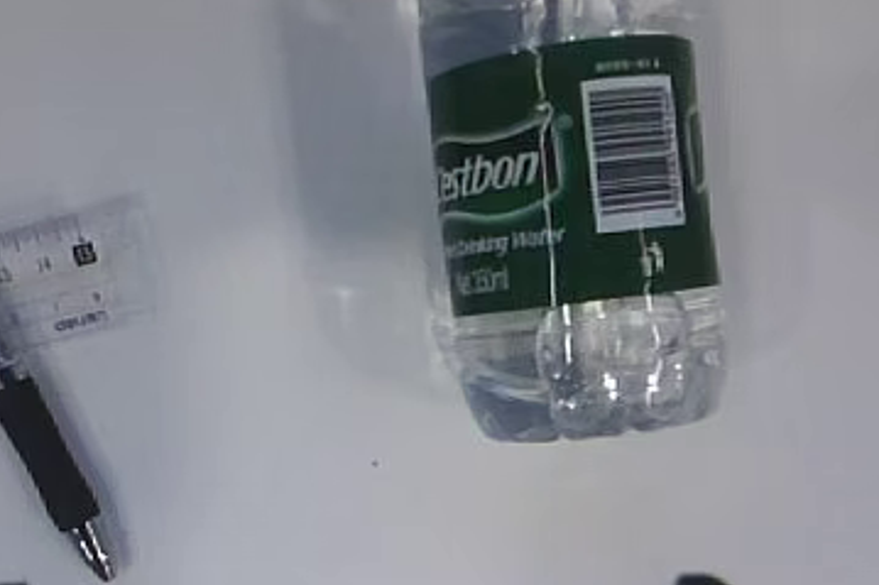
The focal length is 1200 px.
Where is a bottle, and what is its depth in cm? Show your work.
Position in the image: (583, 324)
Edges: (435, 135), (698, 117)
Span in the image = √((698 - 435)² + (135 - 117)²) = 264 px
Physical span ≈ 5.6 cm
Depth = focal length · physical span / span in the image = 1200 · 5.6 / 264 = 25.5 cm
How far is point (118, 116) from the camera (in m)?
0.299
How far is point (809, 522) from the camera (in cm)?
31.2
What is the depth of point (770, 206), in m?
0.307
